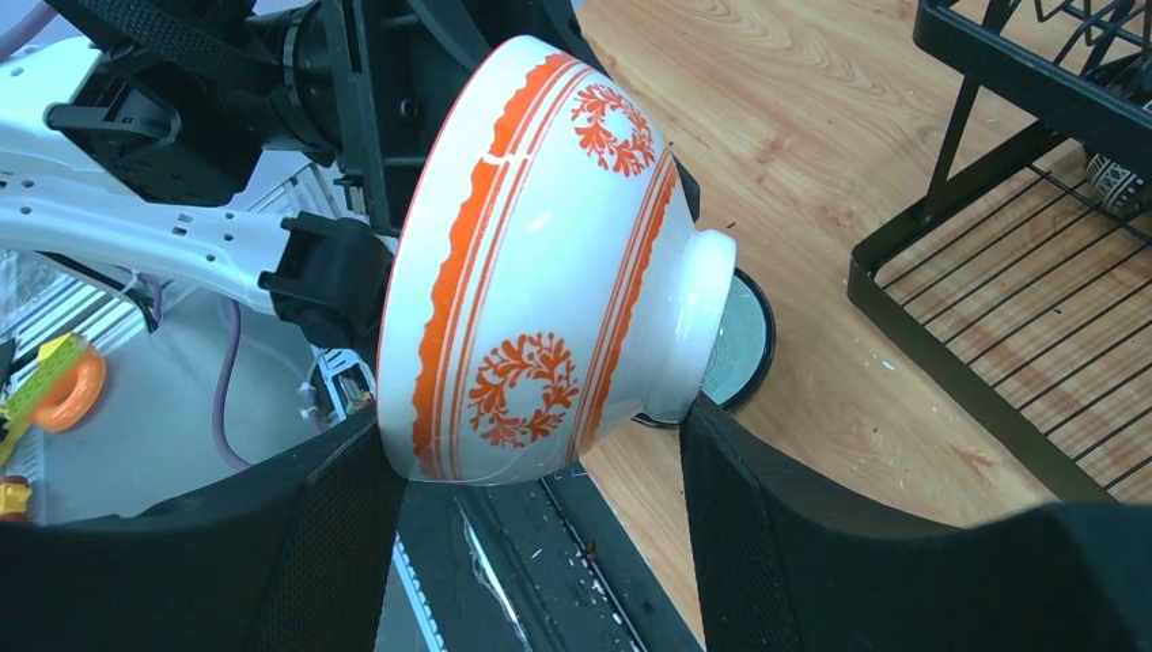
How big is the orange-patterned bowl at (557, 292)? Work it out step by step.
Actual span ~ 8.8 cm
Edges: (507, 482), (612, 83)
Apparent span = sqrt((612 - 507)**2 + (482 - 83)**2) = 413 px
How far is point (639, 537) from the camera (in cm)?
40.0
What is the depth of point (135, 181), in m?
0.289
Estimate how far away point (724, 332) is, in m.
0.390
